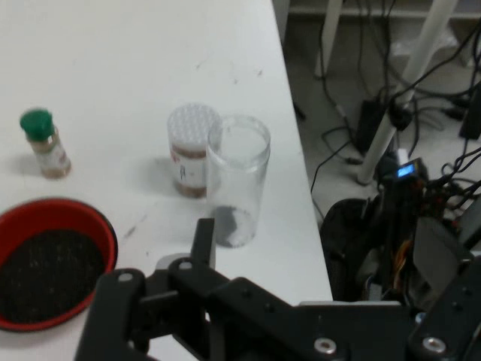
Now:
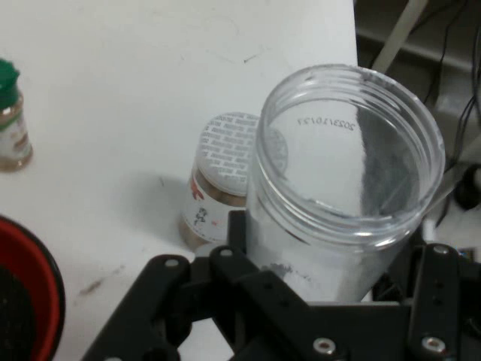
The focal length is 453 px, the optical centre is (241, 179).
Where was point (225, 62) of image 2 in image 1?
[182, 69]
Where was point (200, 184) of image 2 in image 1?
[176, 152]
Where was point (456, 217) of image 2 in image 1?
[425, 142]
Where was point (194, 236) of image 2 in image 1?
[185, 187]
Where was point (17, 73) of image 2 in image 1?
[51, 114]
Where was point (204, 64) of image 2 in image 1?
[168, 75]
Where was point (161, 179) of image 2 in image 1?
[156, 159]
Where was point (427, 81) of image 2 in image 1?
[378, 31]
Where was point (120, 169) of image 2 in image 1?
[128, 160]
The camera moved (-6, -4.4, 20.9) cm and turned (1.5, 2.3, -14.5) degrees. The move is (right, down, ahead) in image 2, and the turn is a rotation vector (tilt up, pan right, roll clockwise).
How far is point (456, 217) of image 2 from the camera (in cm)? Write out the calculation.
In image 1: (425, 142)
Lens distortion: small
Corrected for the turn = (425, 142) rotated by (-1.5, -2.3, 14.5) degrees = (406, 198)
Parallax in x = 406 - 456 = -50 px
Pixels from centre = 406 - 241 = 165 px
Depth = (focal length × move right - pixels from centre × move ahead) / parallax = (453 × (-6) - 165 × 20.9) / (-50) = (-2718 - 3448.5) / (-50) = -6166.5 / (-50) = 123.3 cm
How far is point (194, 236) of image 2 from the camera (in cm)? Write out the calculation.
In image 1: (185, 187)
Lens distortion: small
Corrected for the turn = (185, 187) rotated by (-1.5, -2.3, 14.5) degrees = (165, 182)
Parallax in y = 182 - 236 = -54 px
Pixels from centre = 182 - 179 = 3 px
Depth = (focal length × move down - pixels from centre × move ahead) / parallax = (453 × (-4.4) - 3 × 20.9) / (-54) = (-1993.2 - 62.7) / (-54) = -2055.9 / (-54) = 38.1 cm
